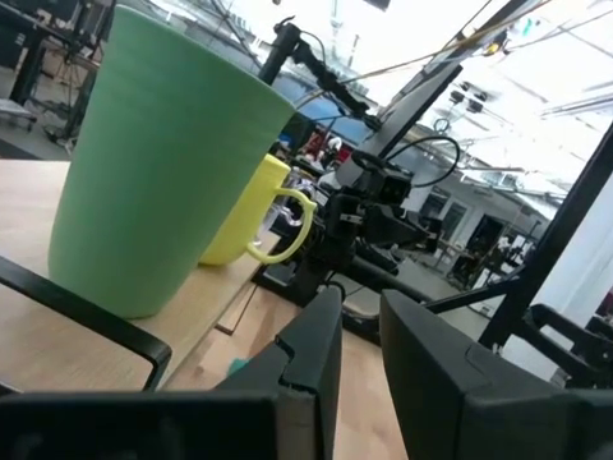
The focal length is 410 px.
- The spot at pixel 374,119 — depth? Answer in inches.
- About 48.6 inches.
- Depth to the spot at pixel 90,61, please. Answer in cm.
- About 364.3 centimetres from the camera.
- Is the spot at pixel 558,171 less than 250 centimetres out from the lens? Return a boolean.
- False
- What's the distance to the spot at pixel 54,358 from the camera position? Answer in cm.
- Approximately 15.4 centimetres.
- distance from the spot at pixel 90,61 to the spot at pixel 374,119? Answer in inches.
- 132.6 inches
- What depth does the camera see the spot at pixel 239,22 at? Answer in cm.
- The camera is 460.3 centimetres from the spot at pixel 239,22.
